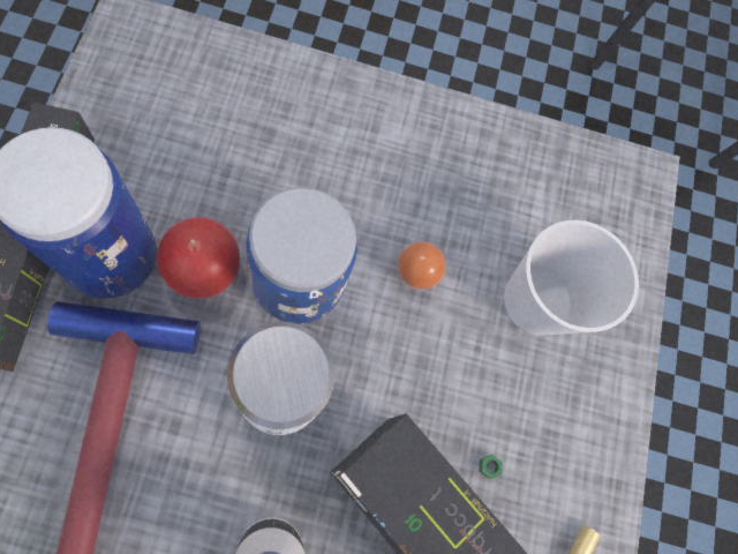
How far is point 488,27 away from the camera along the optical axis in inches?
61.15

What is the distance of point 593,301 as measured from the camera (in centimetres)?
50.5

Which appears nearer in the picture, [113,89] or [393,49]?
[113,89]

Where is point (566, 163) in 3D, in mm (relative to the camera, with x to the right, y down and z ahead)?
(186, -107, 580)

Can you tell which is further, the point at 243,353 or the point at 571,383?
the point at 571,383

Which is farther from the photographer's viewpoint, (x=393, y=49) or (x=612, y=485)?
(x=393, y=49)

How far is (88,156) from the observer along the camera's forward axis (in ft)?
1.179

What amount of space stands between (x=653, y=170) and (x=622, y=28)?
3.295ft

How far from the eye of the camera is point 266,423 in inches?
14.08

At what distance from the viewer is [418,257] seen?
0.490 meters

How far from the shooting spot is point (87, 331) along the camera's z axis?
0.449 metres

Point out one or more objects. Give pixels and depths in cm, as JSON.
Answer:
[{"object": "cup", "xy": [572, 282], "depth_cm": 52.9}, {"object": "jar", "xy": [72, 211], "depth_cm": 34.8}, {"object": "ball", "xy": [421, 266], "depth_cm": 48.8}, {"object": "hammer", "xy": [108, 401], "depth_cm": 43.6}]

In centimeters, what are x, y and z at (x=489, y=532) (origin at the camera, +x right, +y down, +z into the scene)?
(7.9, 16.9, 40.3)

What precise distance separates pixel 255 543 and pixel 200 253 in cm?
20.4

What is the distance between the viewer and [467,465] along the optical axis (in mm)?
487

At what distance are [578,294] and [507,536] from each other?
0.216 m

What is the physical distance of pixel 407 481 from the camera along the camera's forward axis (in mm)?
404

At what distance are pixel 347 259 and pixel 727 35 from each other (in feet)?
5.572
